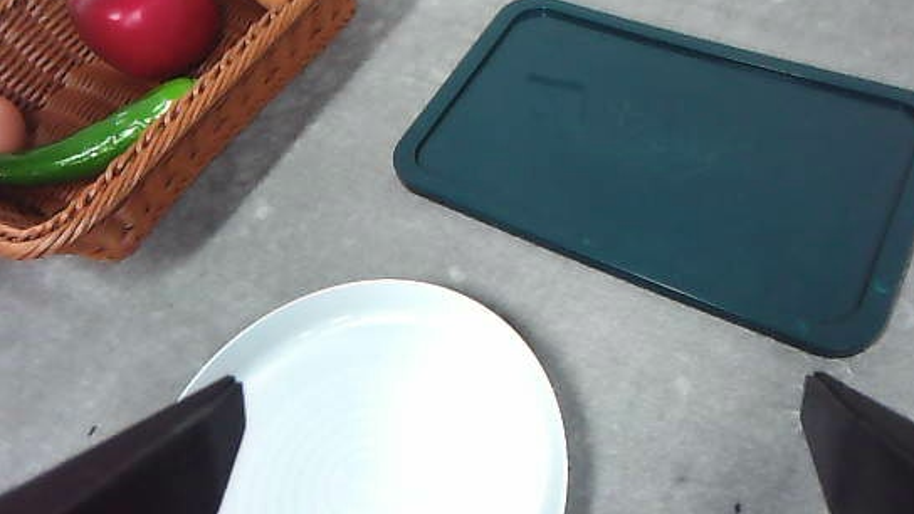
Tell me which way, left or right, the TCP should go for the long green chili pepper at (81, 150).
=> Left
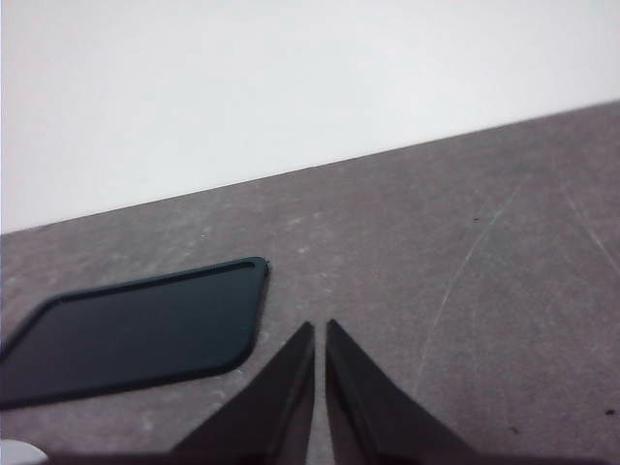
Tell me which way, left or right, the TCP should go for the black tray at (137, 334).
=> Left
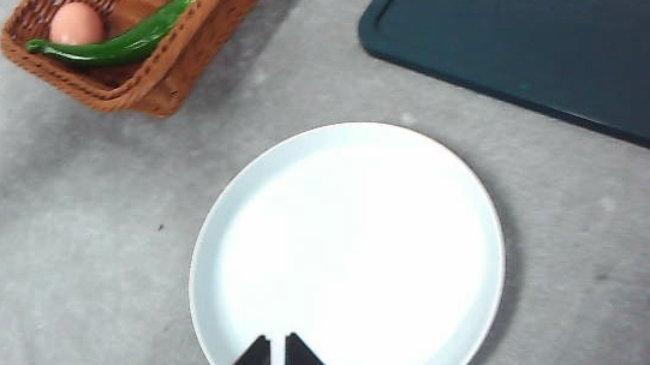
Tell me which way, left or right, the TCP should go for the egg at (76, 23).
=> Left
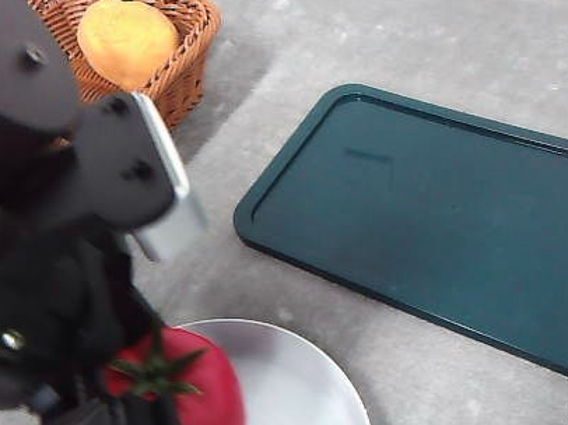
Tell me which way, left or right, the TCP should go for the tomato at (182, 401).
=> Left
